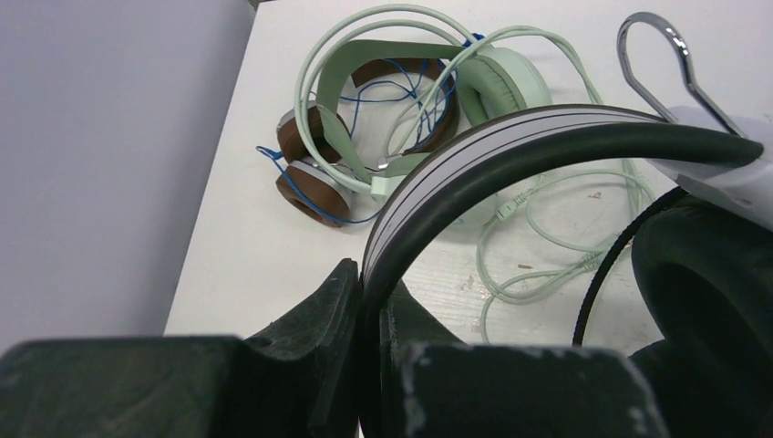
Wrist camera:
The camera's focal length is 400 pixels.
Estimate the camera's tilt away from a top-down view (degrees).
25°
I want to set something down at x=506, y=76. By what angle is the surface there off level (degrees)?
6°
